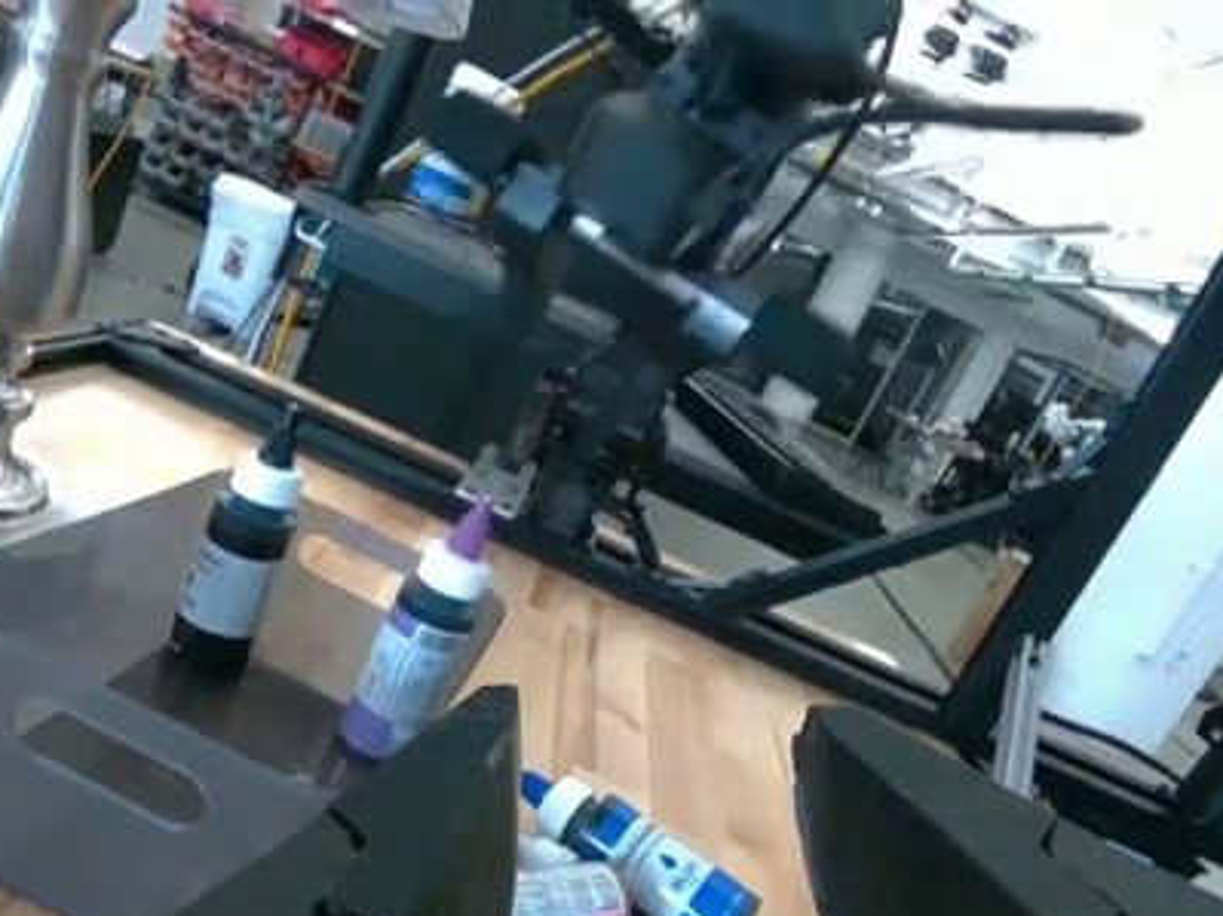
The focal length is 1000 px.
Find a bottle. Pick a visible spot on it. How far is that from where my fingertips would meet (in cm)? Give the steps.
Where the fingertips would meet: pixel (668, 734), depth ≈ 11.0 cm
Bottle: pixel (433, 614), depth ≈ 41.3 cm
Forward = object depth − fingertip depth = 41.3 − 11.0 = 30.3 cm
Right of the fingertips ≈ -6.9 cm
Down from the fingertips ≈ 0.3 cm
Distance = √(forward² + right² + down²) = √(30.3² + (-6.9)² + 0.3²) = 31.1 cm
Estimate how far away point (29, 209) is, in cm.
36.3
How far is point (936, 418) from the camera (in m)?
3.907
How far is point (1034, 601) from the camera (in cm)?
71.1
